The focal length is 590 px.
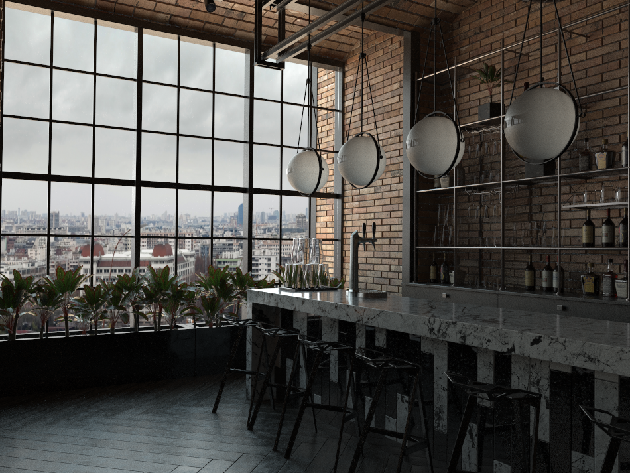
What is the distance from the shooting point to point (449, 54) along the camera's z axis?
20.2 ft

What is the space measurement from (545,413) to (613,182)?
2.68 meters

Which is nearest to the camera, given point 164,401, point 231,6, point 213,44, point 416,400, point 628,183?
point 416,400

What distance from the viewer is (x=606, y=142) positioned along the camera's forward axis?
4.43 m

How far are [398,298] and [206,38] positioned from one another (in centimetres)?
375

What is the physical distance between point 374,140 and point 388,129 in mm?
2516

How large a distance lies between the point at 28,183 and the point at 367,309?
3.67 meters

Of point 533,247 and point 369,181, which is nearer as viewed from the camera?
point 369,181

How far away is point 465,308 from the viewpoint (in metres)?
3.43

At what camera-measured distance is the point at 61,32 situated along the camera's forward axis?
5.57 m

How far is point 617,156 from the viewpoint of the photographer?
180 inches

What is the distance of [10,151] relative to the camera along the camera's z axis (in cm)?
533

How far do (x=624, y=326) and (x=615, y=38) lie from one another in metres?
2.90

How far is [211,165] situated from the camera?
6330 millimetres

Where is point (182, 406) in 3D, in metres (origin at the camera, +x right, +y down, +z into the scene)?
(-1.03, 1.32, 4.57)

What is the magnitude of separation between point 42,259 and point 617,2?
5.37m

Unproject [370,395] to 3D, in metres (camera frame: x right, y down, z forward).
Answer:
(0.35, 1.00, 3.70)

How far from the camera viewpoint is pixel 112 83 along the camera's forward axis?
228 inches

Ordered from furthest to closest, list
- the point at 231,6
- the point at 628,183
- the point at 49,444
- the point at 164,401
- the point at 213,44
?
the point at 213,44 > the point at 231,6 > the point at 164,401 > the point at 628,183 > the point at 49,444

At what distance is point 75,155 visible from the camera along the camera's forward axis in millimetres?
5617

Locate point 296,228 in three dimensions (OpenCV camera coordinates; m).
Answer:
(-0.21, -0.09, 6.87)

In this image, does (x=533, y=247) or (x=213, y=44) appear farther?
(x=213, y=44)

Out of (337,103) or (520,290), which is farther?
(337,103)
